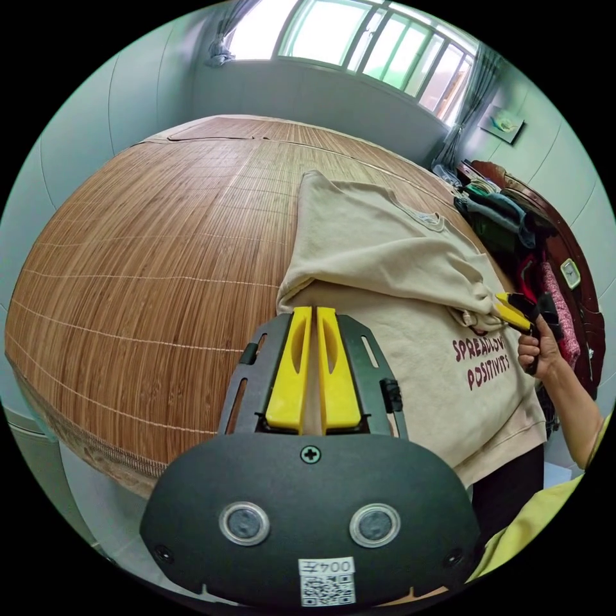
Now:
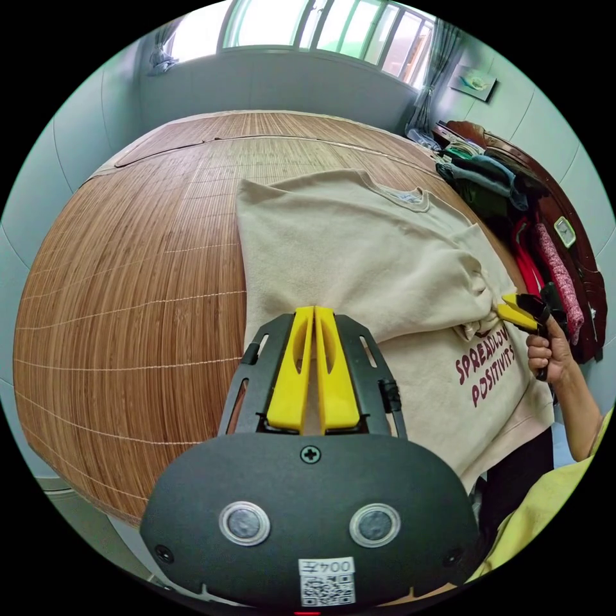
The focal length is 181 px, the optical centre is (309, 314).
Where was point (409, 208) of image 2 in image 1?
[425, 225]
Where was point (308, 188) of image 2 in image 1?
[347, 191]
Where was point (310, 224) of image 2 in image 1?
[343, 216]
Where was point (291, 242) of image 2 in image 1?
[327, 224]
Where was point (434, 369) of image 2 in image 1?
[438, 346]
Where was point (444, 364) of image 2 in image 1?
[447, 346]
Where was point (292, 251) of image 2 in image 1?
[327, 230]
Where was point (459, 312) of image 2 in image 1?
[462, 305]
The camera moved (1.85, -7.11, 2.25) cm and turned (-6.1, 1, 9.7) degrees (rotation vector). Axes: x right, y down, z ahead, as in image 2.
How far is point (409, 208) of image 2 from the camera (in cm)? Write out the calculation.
Same point in image 1: (425, 225)
Lens distortion: too large to triangulate
Estimated depth ≈ 31.8 cm
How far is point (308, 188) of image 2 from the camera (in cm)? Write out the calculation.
Same point in image 1: (347, 191)
Lens distortion: too large to triangulate
Estimated depth ≈ 26.3 cm
